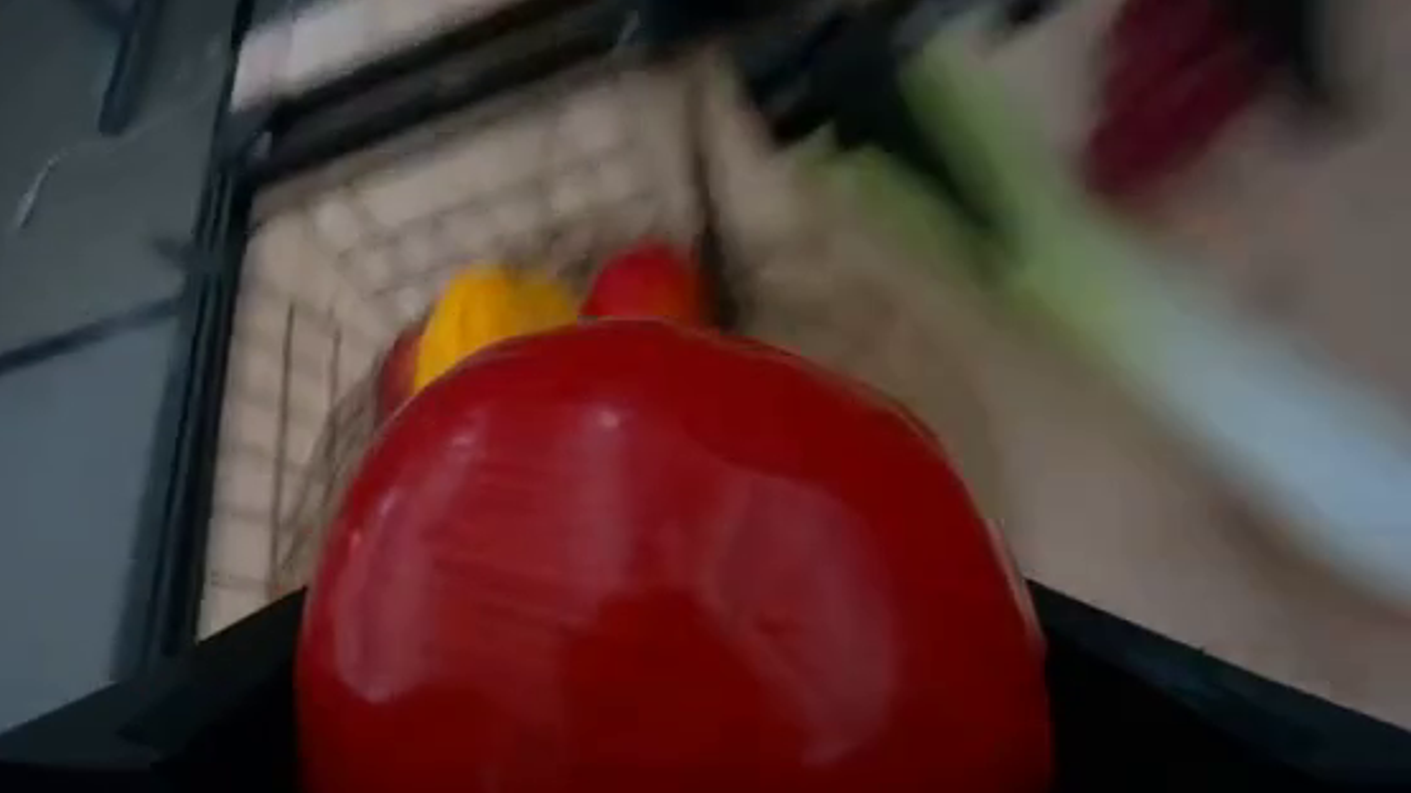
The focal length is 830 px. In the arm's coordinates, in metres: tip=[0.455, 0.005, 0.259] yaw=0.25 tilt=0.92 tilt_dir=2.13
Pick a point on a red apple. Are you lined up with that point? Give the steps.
Red apple: pixel (672, 623)
Going straight down, the gripper lands at: (679, 598)
Error right in the picture ~ 0.012 m
Error up in the picture ~ -0.018 m
Picture right, in the arm's axes = (cos(yaw), sin(yaw)) = (cos(0.25), sin(0.25)) = (0.969, 0.247)
Picture up, in the arm's axes = (-sin(yaw), cos(yaw)) = (-0.247, 0.969)
Move = error right * picture right + error up * picture up = 0.012 * (0.969, 0.247) + (-0.018) * (-0.247, 0.969) = (0.016, -0.014) m
Target = tip + move = (0.455, 0.005) + (0.016, -0.014) = (0.471, -0.009) m
Distance to move = sqrt(0.016**2 + (-0.014)**2) = 0.021 m
Lined up (within 0.02 m)? 0.021 >= 0.02, so no
